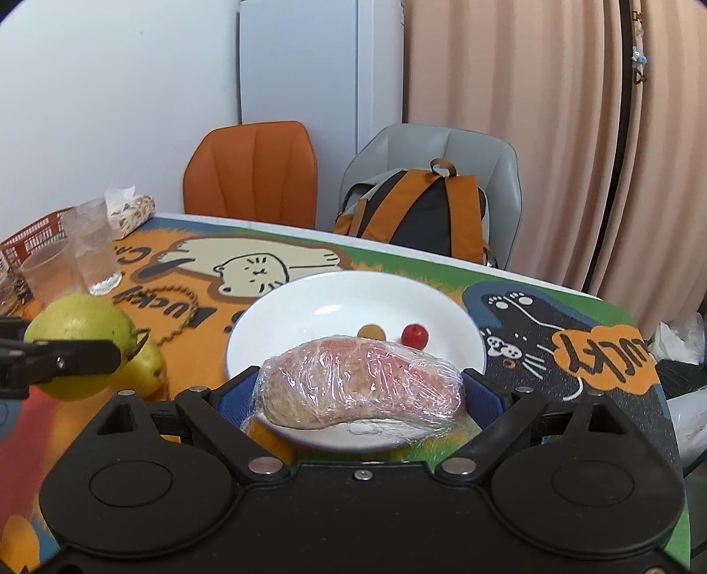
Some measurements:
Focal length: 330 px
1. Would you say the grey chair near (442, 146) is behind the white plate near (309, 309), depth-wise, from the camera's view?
Yep
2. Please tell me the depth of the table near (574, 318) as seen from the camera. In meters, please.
0.349 m
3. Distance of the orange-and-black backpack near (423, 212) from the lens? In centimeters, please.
70.1 cm
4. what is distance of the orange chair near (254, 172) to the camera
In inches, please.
41.7 in
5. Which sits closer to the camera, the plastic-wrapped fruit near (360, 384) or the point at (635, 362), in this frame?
The plastic-wrapped fruit near (360, 384)
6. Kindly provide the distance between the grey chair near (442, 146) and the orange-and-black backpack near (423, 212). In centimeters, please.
24.8 cm
